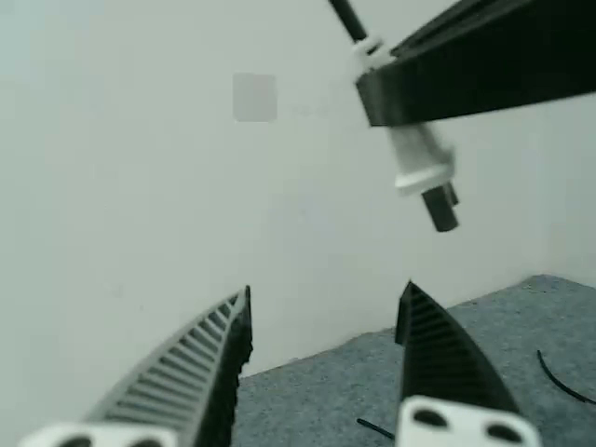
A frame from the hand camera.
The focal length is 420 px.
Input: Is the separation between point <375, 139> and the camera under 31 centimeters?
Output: no
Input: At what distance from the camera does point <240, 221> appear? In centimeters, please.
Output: About 53.6 centimeters.
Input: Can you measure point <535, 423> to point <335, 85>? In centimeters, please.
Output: Around 45.3 centimeters.
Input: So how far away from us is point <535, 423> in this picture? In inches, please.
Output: Close to 16.4 inches.
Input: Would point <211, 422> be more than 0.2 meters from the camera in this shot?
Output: no
